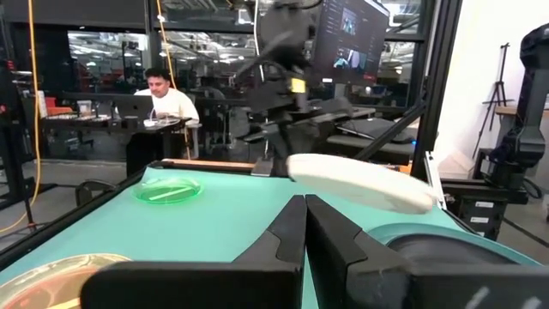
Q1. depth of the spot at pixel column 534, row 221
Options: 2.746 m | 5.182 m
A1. 2.746 m

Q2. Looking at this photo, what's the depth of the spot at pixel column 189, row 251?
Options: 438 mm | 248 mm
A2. 438 mm

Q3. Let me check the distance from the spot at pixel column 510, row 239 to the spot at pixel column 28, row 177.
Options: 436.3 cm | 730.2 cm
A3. 436.3 cm

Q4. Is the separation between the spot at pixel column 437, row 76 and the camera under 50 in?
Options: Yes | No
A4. Yes

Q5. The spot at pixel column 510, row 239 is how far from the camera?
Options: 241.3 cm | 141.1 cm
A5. 241.3 cm

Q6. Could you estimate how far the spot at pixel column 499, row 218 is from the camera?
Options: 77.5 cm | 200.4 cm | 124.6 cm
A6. 77.5 cm

